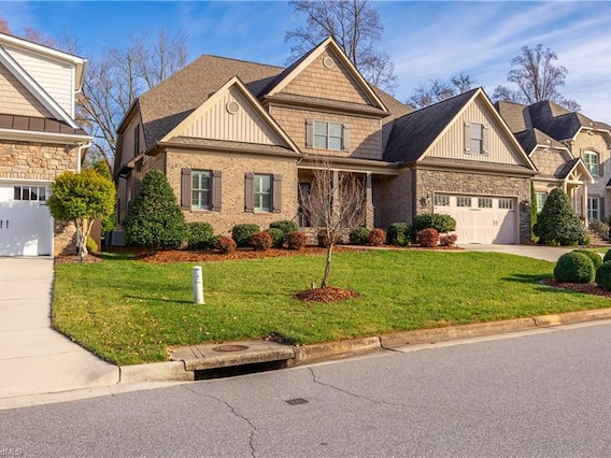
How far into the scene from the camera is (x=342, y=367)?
23.3 ft

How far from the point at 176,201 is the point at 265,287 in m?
7.78

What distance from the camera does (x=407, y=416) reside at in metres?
5.00

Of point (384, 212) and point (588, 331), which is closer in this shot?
point (588, 331)

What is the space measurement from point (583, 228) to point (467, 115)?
8.21 meters

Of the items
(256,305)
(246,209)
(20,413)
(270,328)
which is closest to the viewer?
(20,413)

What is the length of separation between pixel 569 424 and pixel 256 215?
660 inches

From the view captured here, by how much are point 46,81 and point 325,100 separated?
445 inches

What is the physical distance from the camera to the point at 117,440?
4543mm

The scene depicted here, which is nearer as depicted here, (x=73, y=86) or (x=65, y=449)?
(x=65, y=449)

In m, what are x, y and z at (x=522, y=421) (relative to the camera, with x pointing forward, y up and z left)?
(4.79, -1.77, -1.98)

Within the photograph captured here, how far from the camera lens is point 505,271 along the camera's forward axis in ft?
50.6

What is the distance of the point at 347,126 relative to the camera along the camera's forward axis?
24.6 metres

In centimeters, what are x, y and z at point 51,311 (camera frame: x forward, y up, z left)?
(973, -149, 460)

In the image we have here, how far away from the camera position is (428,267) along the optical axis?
15.5 meters

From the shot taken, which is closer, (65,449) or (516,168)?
(65,449)

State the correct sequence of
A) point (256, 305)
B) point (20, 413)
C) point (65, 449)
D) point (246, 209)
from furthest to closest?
point (246, 209) > point (256, 305) > point (20, 413) > point (65, 449)

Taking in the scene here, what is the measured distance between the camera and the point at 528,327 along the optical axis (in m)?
9.91

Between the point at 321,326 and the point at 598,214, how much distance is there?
1256 inches

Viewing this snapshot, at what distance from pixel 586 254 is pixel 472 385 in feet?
34.0

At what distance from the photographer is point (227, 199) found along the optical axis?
2039cm

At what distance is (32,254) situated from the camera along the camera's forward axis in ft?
57.3

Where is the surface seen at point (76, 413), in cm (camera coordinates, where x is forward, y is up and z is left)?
(531, -183, 226)
